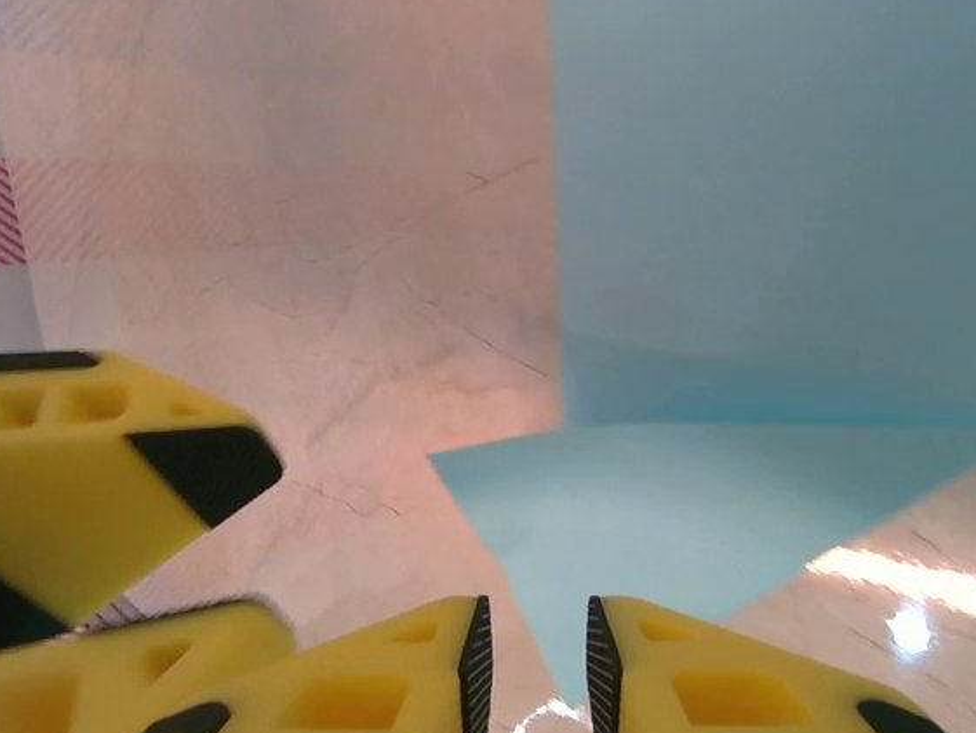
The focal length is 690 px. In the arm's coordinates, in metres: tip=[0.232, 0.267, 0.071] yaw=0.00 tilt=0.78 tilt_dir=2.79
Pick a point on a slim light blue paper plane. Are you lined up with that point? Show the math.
Slim light blue paper plane: at (823, 159)
Where the gripper would land if lowered vertically: (750, 496)
Offset right in the picture ≈ 0.011 m
Offset up in the picture ≈ 0.064 m
Picture right, in the arm's axes = (cos(yaw), sin(yaw)) = (cos(0.00), sin(0.00)) = (1.000, 0.000)
Picture up, in the arm's axes = (-sin(yaw), cos(yaw)) = (0.000, 1.000)
Move = offset right · picture right + offset up · picture up = 0.011 · (1.000, 0.000) + 0.064 · (0.000, 1.000) = (0.011, 0.064) m
Goal = tip + move = (0.232, 0.267) + (0.011, 0.064) = (0.243, 0.331) m
Distance to move = √(0.011² + 0.064²) = 0.065 m
Lined up (within 0.02 m)? 0.065 ≥ 0.02, so no
